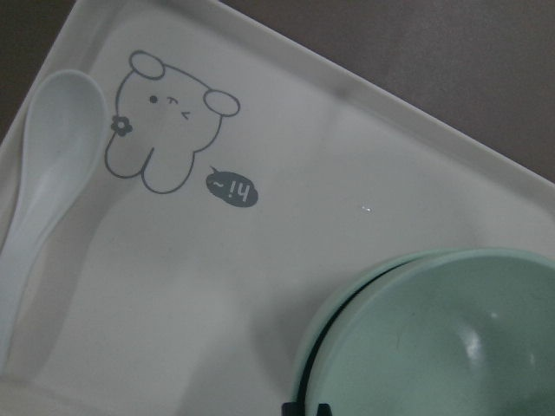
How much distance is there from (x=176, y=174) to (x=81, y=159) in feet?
0.14

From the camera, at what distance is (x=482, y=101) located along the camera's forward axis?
23.3cm

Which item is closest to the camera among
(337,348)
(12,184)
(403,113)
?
(337,348)

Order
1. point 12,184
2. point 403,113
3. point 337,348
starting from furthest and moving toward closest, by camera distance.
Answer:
1. point 403,113
2. point 12,184
3. point 337,348

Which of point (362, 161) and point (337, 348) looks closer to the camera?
point (337, 348)

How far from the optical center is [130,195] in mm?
201

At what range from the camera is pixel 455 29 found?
0.757 feet

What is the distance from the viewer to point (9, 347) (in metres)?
0.19

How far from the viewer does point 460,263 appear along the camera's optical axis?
178 mm

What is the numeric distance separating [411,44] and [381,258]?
12.1 centimetres

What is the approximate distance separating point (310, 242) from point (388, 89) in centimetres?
9.6

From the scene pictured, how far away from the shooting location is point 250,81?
8.29 inches

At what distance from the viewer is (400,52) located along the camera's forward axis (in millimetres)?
225

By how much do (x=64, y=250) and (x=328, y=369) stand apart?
136mm

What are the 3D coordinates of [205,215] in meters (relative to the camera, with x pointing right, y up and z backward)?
(-0.037, -0.003, -0.207)

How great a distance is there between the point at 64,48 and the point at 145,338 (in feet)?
0.47

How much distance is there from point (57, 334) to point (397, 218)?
184 mm

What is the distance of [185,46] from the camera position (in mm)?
206

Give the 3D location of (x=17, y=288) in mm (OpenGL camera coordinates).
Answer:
(-115, -35, -178)

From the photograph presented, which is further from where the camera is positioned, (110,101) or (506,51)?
(506,51)

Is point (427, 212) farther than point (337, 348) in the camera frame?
Yes

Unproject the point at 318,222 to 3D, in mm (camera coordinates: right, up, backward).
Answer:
(22, -6, -216)

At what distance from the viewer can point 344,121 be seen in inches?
8.58
